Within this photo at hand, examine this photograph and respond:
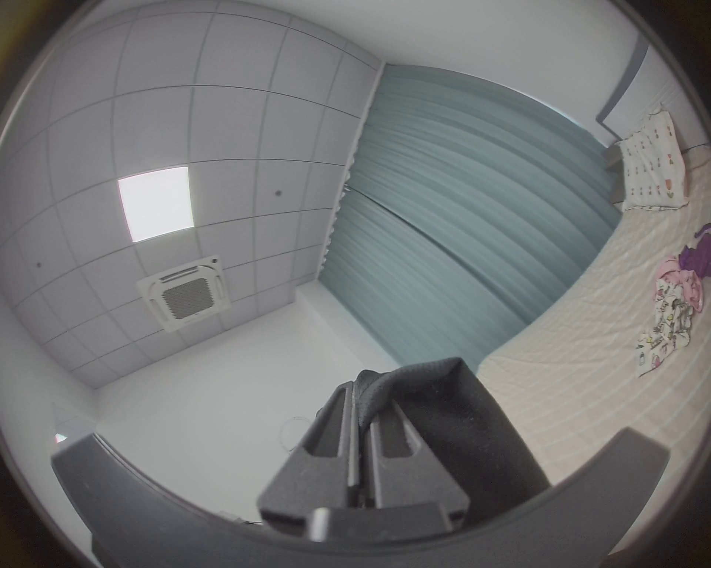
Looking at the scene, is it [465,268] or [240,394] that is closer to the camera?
[465,268]

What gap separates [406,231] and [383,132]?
116.1cm

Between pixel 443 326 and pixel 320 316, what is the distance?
179.7 centimetres

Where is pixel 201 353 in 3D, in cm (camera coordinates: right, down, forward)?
(-221.1, 99.9, 221.4)

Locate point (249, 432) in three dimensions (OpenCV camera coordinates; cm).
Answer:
(-127.0, 178.9, 177.0)

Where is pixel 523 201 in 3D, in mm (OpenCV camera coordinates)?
(1355, -668, 1158)

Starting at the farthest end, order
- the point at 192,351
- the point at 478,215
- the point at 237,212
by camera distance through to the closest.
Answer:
the point at 192,351, the point at 237,212, the point at 478,215

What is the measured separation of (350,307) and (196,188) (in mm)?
2546

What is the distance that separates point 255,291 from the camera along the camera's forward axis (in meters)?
2.596

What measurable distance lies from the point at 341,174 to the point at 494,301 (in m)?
2.283

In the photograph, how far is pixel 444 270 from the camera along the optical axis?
1855 mm

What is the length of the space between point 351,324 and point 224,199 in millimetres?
2379

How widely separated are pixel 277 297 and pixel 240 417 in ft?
6.116

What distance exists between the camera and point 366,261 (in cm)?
256.9

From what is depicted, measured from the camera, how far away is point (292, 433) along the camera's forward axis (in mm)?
1923

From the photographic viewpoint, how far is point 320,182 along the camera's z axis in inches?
84.67

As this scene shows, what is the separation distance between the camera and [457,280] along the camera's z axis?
5.874ft

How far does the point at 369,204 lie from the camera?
7.346 feet

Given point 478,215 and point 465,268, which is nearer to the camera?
point 478,215

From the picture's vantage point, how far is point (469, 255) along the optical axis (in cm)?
163.4

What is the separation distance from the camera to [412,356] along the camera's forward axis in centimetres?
250.9

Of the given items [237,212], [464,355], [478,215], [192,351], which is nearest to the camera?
[478,215]

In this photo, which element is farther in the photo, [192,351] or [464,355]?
[192,351]
